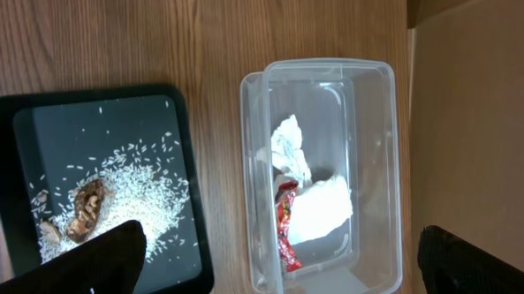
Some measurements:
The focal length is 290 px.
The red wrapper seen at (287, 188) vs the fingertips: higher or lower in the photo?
Higher.
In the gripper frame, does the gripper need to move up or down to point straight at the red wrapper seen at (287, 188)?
Down.
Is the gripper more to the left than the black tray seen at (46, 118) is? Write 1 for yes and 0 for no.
0
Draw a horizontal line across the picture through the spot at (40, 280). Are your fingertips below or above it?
Above.
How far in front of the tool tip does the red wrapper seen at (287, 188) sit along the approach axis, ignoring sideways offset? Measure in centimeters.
24.0 centimeters.
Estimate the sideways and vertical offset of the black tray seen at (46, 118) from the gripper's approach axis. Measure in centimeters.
Left 26.4 centimeters, down 4.9 centimeters.
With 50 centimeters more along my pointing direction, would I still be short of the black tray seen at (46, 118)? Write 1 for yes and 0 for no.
0
